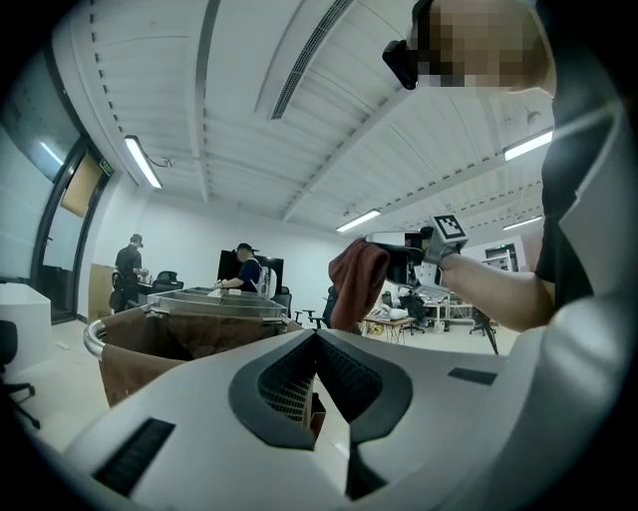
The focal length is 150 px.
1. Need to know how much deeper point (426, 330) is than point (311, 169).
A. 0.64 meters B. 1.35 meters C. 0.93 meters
B
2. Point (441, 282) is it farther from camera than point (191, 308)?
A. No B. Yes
A
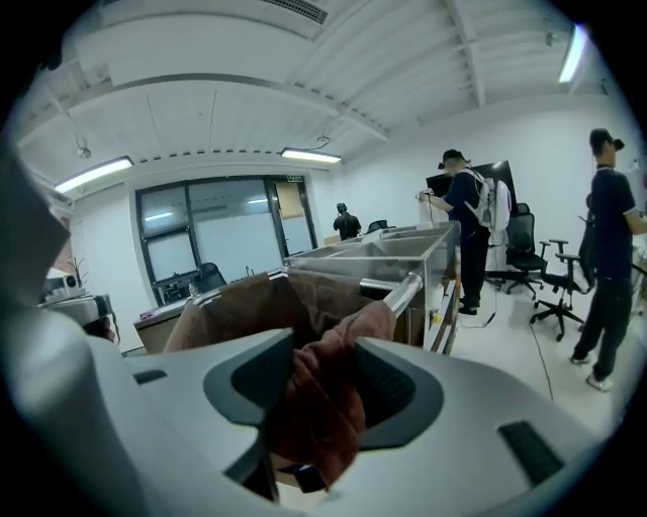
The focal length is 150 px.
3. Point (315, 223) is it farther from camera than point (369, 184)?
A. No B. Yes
B
